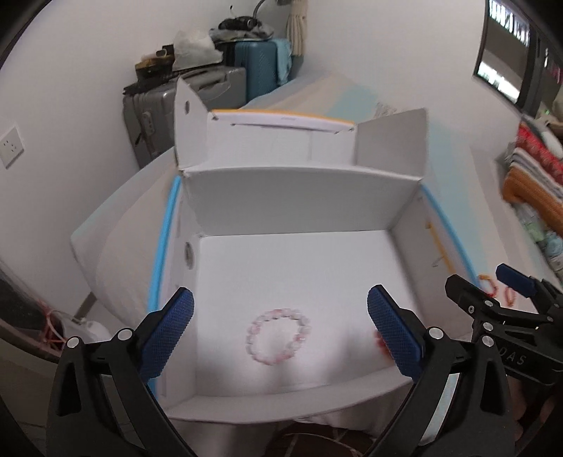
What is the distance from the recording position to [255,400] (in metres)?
0.16

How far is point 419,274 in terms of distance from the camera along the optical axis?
277mm

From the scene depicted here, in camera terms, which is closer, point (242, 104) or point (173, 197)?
point (173, 197)

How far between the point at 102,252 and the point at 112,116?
56.6cm

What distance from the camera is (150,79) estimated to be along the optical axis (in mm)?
469

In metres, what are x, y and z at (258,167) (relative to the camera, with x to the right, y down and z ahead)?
(-0.023, -0.070, 0.229)

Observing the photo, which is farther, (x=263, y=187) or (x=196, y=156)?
(x=196, y=156)

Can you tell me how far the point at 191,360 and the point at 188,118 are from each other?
30.0cm

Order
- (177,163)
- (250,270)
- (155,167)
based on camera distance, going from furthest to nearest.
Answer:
(155,167) → (250,270) → (177,163)

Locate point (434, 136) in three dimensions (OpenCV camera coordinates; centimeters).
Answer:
(74.1, -45.4, 76.6)

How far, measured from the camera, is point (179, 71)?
0.53m

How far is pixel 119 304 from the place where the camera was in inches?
9.80

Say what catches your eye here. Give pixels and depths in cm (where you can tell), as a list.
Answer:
- red bracelet (379, 342)
- open white box (296, 197): 27.1 cm
- pale pink bead bracelet (279, 336)

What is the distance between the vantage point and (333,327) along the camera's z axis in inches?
9.70

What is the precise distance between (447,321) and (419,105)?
1.17 m

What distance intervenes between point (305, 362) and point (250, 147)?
399 millimetres

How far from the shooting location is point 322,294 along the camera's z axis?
273mm

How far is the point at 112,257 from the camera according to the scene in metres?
0.27
